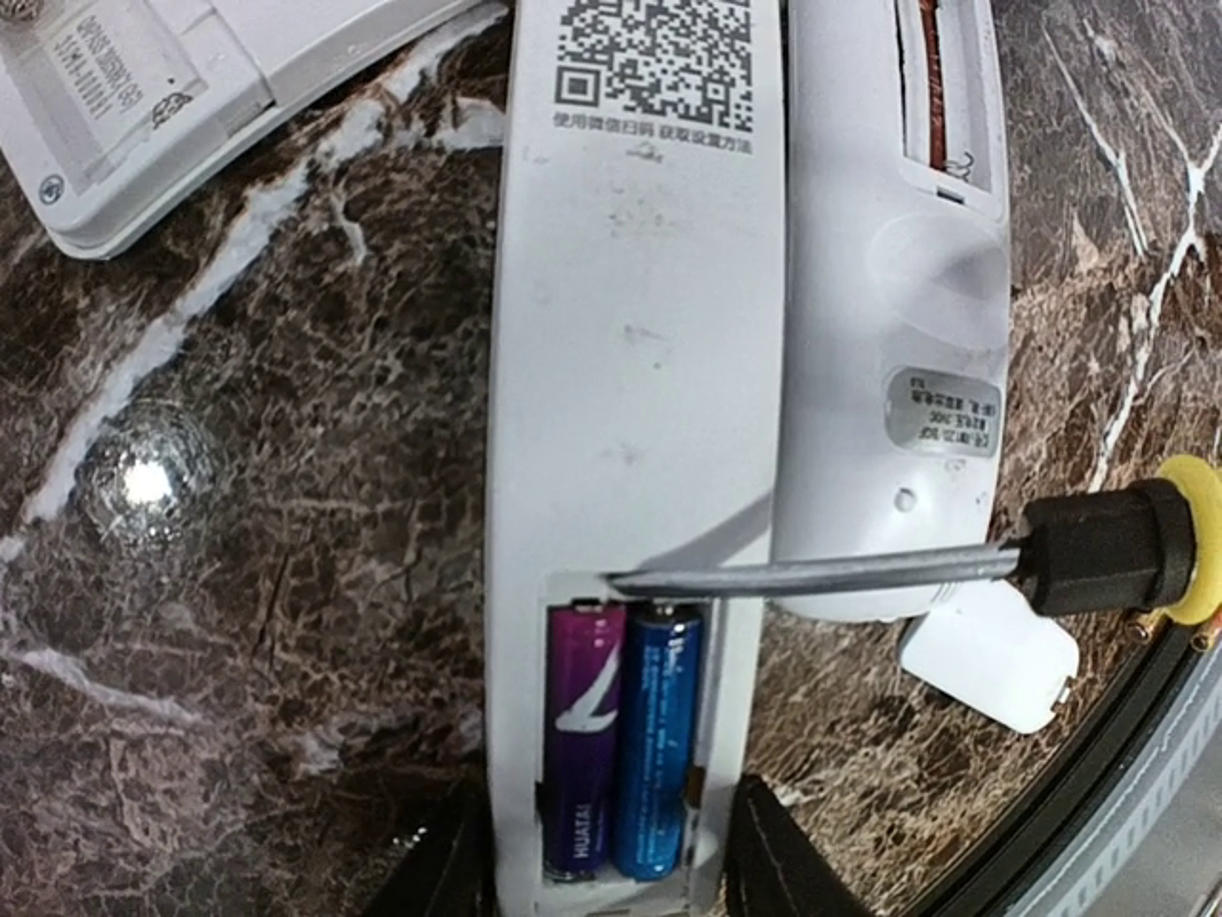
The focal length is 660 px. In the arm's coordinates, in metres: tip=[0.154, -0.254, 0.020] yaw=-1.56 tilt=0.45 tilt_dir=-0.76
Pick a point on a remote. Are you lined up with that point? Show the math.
Remote: at (638, 383)
Going straight down, the gripper lands at: (610, 808)
Error right in the image ≈ 0.001 m
Error up in the image ≈ 0.064 m
Image right, in the arm's axes = (cos(yaw), sin(yaw)) = (cos(-1.56), sin(-1.56)) = (0.011, -1.000)
Image up, in the arm's axes = (-sin(yaw), cos(yaw)) = (1.000, 0.011)
Move = error right × image right + error up × image up = 0.001 × (0.011, -1.000) + 0.064 × (1.000, 0.011) = (0.064, 0.000) m
Goal = tip + move = (0.154, -0.254) + (0.064, 0.000) = (0.218, -0.254) m
Distance to move = √(0.064² + 0.000²) = 0.064 m
Lined up (within 0.02 m)? 0.064 ≥ 0.02, so no
